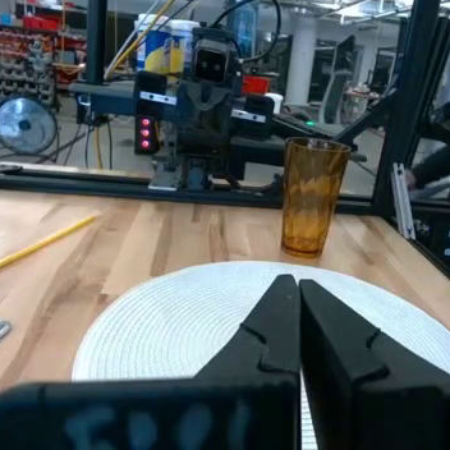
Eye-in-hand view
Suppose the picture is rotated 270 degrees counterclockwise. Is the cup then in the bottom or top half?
bottom

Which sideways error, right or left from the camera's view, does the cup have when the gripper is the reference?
right

